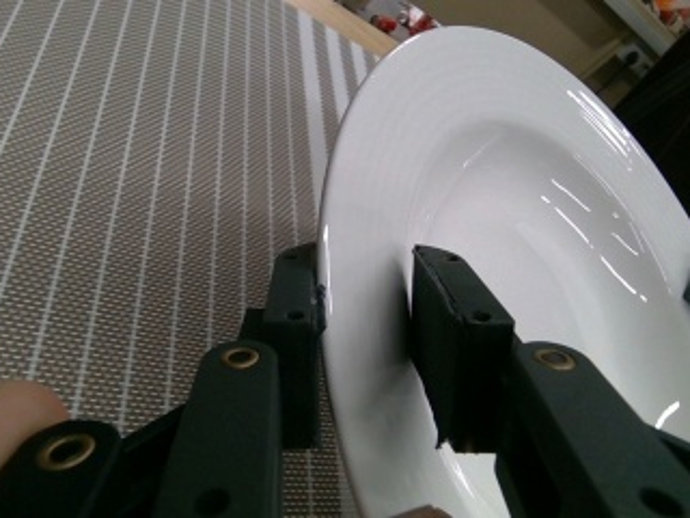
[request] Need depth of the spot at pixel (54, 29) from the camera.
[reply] Estimated at 7in.
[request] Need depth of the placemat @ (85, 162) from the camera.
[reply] Estimated at 7in.
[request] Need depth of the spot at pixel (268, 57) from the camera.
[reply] Estimated at 11in.
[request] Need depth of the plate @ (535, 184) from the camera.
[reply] Estimated at 8in.
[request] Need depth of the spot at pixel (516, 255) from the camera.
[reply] Estimated at 7in.
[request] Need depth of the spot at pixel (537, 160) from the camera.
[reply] Estimated at 7in.
